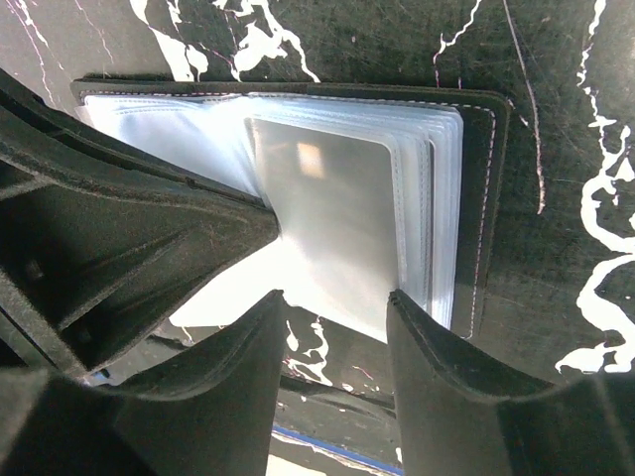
does the point at (150, 270) sit further than 10 cm away from the lens
Yes.
Tell which is farther away: the point at (426, 132) or the point at (239, 198).
The point at (239, 198) is the farther one.
I need the actual distance from the point at (558, 74) to the point at (150, 270), not the on-screen one.
Straight line: 12.7 cm.
Pick the nearer of the point at (558, 74) and the point at (566, 259).
The point at (558, 74) is nearer.
